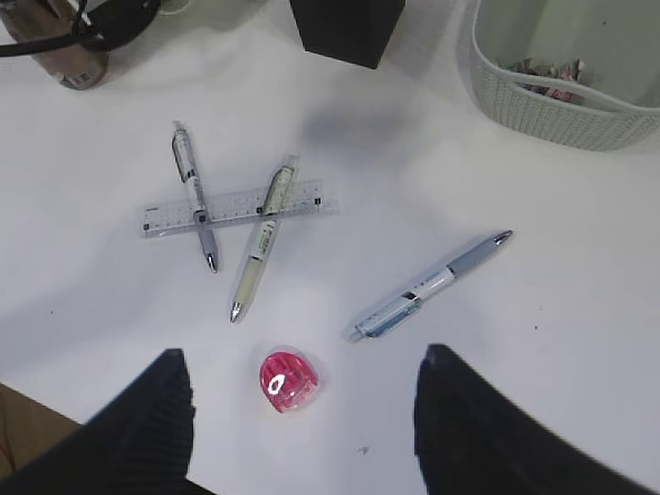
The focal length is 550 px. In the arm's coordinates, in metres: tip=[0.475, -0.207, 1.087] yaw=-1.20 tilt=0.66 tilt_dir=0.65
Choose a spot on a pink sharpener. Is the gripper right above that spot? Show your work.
Pink sharpener: pixel (286, 383)
Where the gripper would land: (376, 357)
Error right in the image ≈ -0.066 m
Error up in the image ≈ -0.018 m
Image right, in the arm's axes = (cos(yaw), sin(yaw)) = (cos(-1.20), sin(-1.20)) = (0.362, -0.932)
Image up, in the arm's axes = (-sin(yaw), cos(yaw)) = (0.932, 0.362)
Move = error right · image right + error up · image up = -0.066 · (0.362, -0.932) + (-0.018) · (0.932, 0.362) = (-0.041, 0.055) m
New position = tip + move = (0.475, -0.207) + (-0.041, 0.055) = (0.434, -0.152) m
Distance to move = √((-0.041)² + 0.055²) = 0.069 m
Lined up (within 0.02 m)? 0.069 ≥ 0.02, so no
